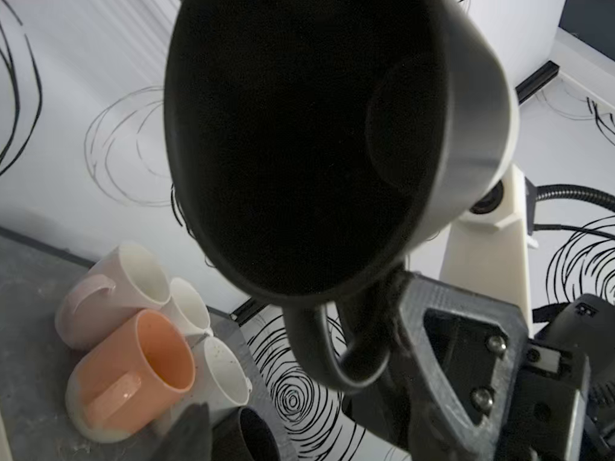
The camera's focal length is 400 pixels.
Input: If the orange mug near (131, 376) and the black mug near (244, 449) are sorted by x with reverse=False, which ends up last, the orange mug near (131, 376) or the black mug near (244, 449)?
a) the orange mug
b) the black mug
Output: b)
Input: Taking horizontal pixel position as a number rising toward the right, does the orange mug near (131, 376) score higher than the black mug near (244, 449)?
a) yes
b) no
Output: b)
